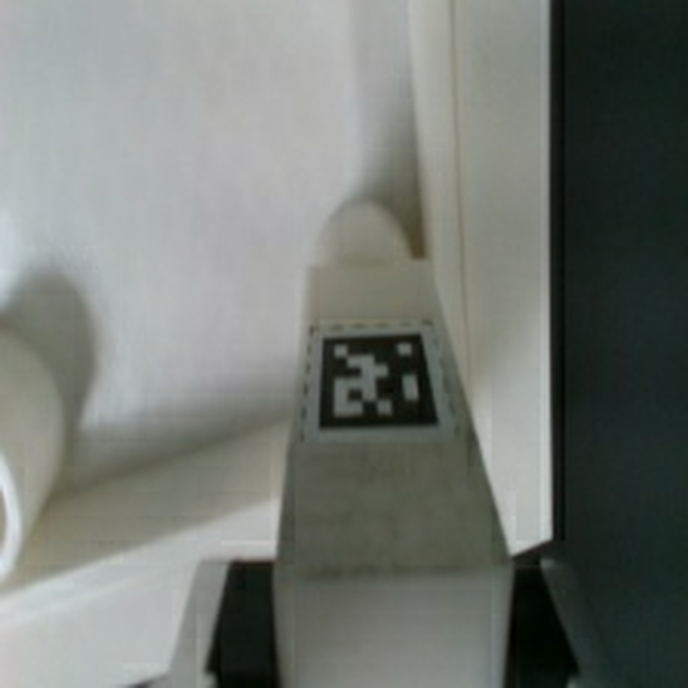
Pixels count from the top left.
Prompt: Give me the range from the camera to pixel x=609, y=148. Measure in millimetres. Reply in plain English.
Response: Measured from the camera, pixel x=609, y=148 is 139 mm away.

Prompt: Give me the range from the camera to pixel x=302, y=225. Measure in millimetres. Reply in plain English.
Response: Measured from the camera, pixel x=302, y=225 is 140 mm away.

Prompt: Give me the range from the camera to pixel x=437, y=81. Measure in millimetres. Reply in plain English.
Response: Measured from the camera, pixel x=437, y=81 is 108 mm away.

